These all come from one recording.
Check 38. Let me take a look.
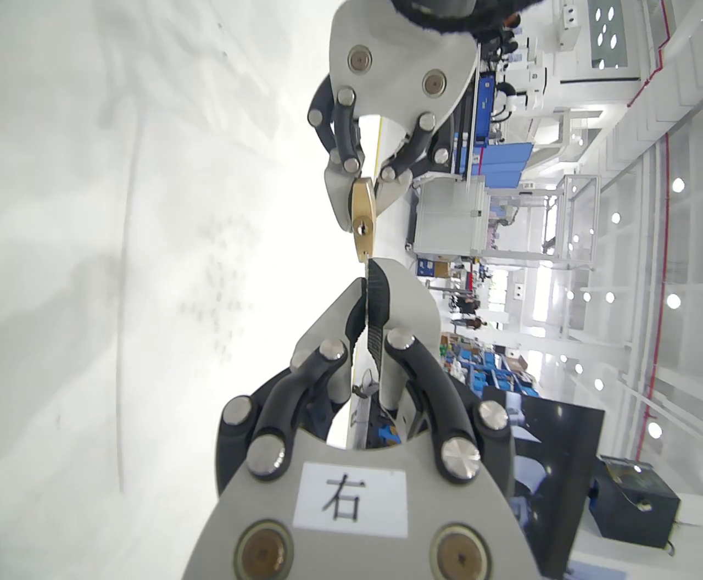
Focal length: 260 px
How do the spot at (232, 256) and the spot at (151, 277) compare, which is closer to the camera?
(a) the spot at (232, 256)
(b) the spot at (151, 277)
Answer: (b)
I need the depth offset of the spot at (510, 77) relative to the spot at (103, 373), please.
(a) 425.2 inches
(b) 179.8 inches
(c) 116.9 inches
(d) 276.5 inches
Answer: (c)
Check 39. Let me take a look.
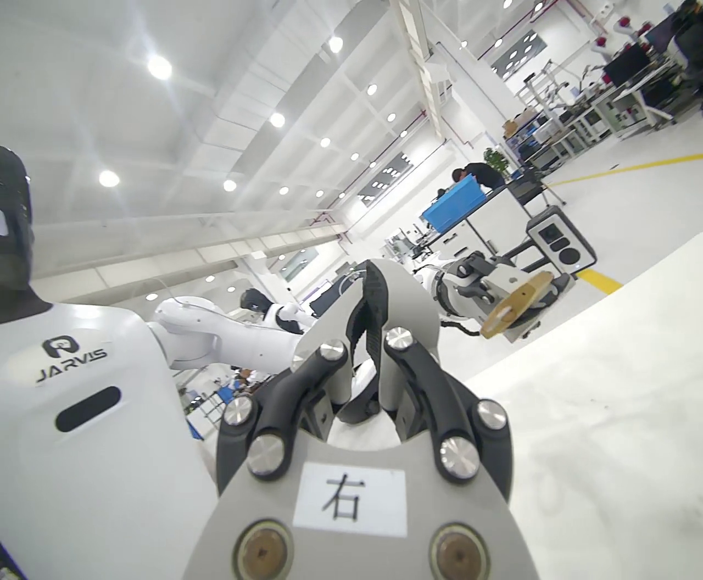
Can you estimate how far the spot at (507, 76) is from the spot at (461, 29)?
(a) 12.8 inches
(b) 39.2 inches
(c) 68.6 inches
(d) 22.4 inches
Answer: (c)
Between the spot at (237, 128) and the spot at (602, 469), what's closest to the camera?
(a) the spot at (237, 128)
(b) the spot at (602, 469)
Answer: (b)
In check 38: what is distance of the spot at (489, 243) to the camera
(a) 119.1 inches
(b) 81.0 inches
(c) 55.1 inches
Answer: (a)
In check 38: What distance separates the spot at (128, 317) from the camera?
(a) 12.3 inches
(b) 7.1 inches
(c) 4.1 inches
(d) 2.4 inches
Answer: (b)
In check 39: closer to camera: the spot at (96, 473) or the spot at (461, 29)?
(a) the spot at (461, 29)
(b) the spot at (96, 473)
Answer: (b)
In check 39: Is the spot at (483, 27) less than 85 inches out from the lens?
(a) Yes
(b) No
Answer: (b)
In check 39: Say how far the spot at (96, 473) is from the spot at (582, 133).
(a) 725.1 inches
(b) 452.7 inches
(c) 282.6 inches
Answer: (c)
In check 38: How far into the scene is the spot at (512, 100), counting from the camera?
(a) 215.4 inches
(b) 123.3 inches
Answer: (b)
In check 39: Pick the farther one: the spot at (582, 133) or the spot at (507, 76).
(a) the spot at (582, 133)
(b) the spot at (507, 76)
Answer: (b)
